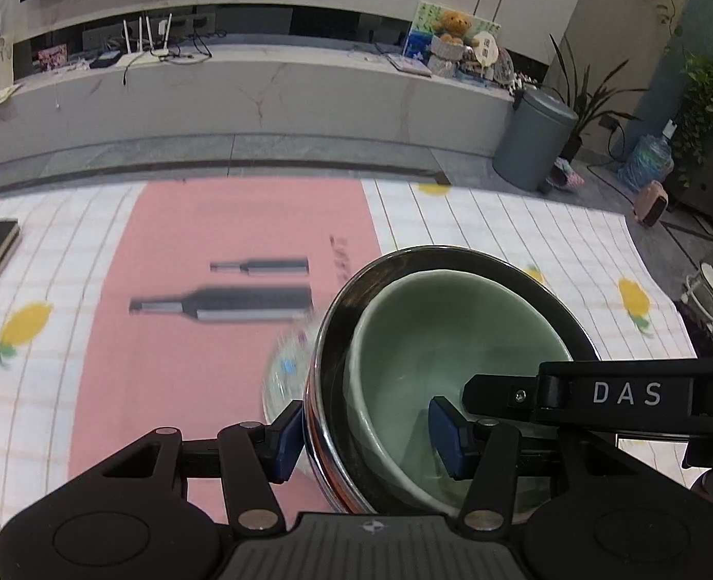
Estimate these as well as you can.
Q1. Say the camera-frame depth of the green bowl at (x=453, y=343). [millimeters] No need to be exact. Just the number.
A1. 155

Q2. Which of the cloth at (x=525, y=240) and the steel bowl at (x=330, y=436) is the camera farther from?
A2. cloth

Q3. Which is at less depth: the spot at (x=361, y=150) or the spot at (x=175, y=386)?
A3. spot at (x=175, y=386)

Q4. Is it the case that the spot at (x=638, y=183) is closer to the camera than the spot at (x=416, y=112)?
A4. No.

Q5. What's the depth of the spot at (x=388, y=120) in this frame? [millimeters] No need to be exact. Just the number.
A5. 1445

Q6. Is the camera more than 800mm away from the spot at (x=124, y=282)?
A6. No.

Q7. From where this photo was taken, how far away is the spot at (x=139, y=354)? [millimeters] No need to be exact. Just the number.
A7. 294

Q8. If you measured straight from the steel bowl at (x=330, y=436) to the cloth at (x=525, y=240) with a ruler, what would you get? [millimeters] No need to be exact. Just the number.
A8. 497

